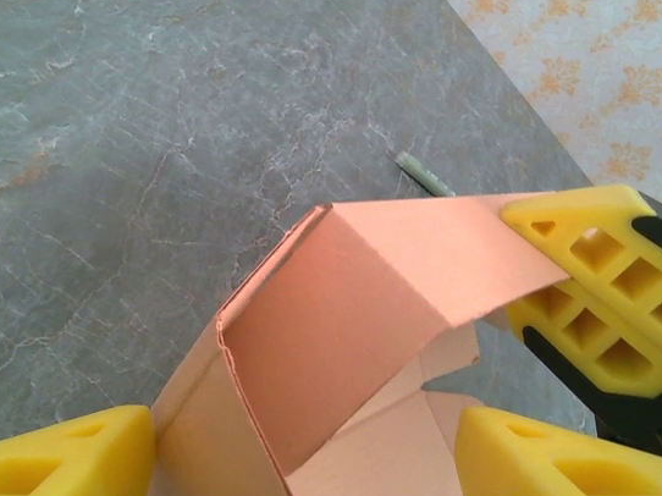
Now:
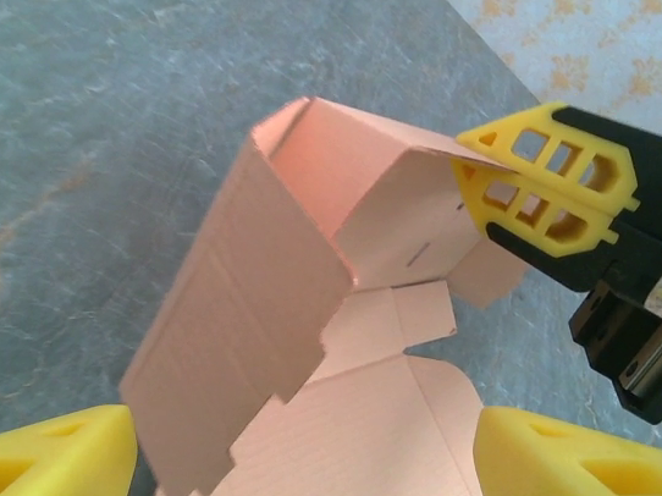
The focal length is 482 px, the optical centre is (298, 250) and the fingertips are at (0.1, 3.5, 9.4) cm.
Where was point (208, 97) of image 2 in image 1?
[190, 81]
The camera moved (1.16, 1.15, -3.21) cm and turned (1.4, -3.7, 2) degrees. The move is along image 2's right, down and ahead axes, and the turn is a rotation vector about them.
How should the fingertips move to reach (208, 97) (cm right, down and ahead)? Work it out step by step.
In image 1: (190, 81)
Lens distortion: small
Corrected for the turn = (190, 81) rotated by (-1.4, 3.7, -2) degrees = (218, 99)
Shift in x = 218 - 208 = 10 px
Pixels from centre = 218 - 298 = -80 px
Depth = (focal length × move right - pixels from centre × move ahead) / shift = (482 × 1.16 - (-80) × (-3.21)) / 10 = (559.12 - 256.8) / 10 = 302.32 / 10 = 30.2 cm
Right of the camera = (x - centre x) × depth / focal length = (208 - 298) × 30.2 / 482 = -5.6 cm
Down from the camera = (y - centre y) × depth / focal length = (97 - 250) × 30.2 / 482 = -9.6 cm
From the fingertips = (right, down, depth) - fingertips = (-5.6, -9.6, 30.2) - (0.1, 3.5, 9.4) = (-5.7, -13.1, 20.8) cm
Between the fingers? no
